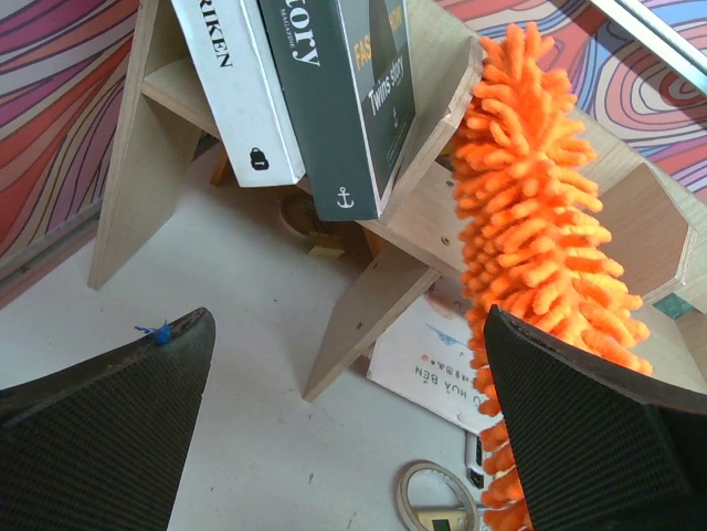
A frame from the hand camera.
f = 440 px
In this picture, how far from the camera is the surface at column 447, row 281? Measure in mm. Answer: 508
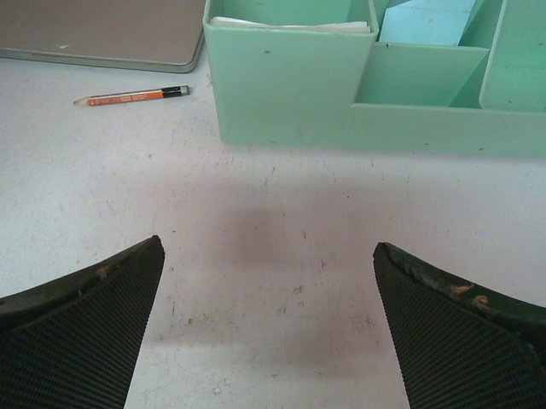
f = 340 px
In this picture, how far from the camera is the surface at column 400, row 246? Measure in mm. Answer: 209
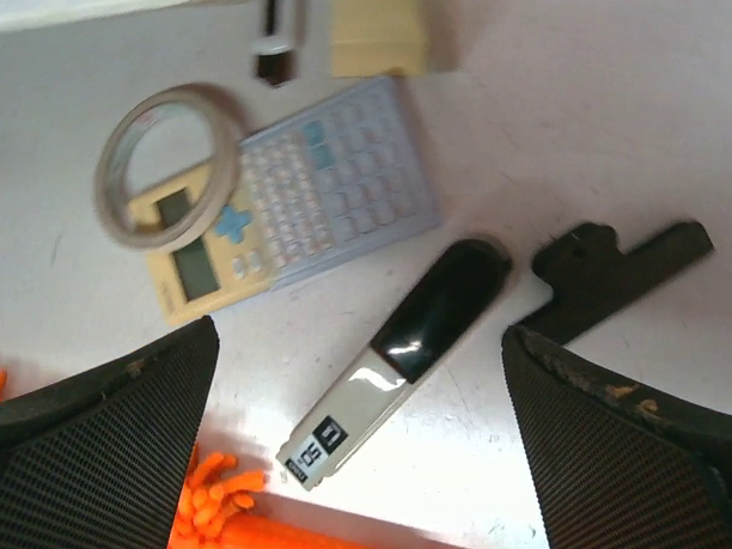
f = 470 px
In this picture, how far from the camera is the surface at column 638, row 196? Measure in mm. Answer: 221
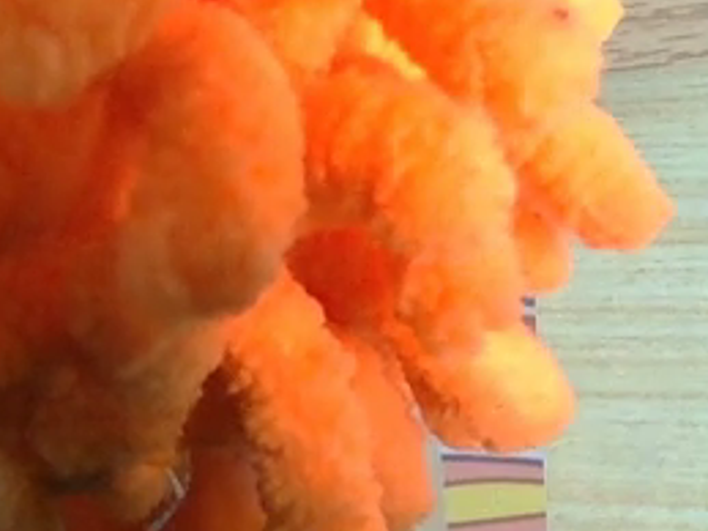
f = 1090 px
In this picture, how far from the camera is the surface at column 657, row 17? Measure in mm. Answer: 149
